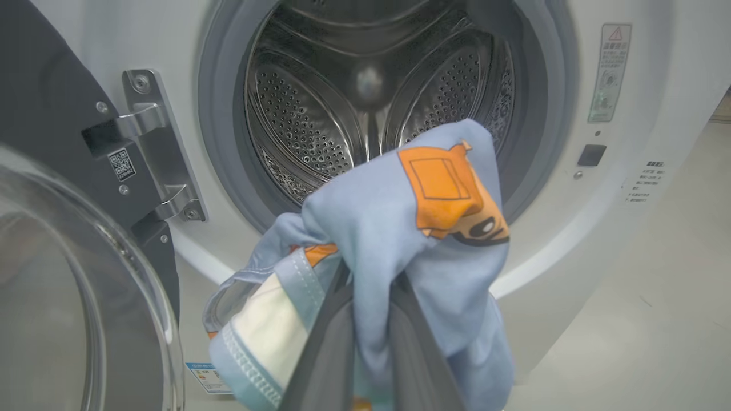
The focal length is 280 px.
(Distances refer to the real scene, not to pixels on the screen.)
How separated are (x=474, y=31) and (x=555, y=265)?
0.432 m

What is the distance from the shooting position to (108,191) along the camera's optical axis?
191mm

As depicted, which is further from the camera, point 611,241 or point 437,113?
point 437,113

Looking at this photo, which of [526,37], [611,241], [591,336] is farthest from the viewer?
[591,336]

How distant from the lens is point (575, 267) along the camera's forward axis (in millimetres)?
341

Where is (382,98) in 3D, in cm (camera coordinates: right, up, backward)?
(3.4, 23.9, -56.5)

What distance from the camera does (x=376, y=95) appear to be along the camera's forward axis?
1.842ft

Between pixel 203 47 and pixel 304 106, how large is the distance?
39.2 centimetres

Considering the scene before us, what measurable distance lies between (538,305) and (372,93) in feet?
1.527

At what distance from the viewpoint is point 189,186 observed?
0.267 metres

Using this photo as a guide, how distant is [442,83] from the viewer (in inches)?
21.99

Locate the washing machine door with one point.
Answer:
[57, 297]

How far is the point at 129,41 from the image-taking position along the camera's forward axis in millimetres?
198

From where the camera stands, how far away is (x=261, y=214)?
293mm

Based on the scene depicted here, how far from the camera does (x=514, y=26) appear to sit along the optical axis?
0.782 ft

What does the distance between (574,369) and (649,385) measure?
0.212 metres

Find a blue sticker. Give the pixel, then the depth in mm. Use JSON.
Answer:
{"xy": [208, 377], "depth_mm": 399}

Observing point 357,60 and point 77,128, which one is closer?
point 77,128

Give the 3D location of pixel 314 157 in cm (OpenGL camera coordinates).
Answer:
(-11.7, 13.7, -65.1)
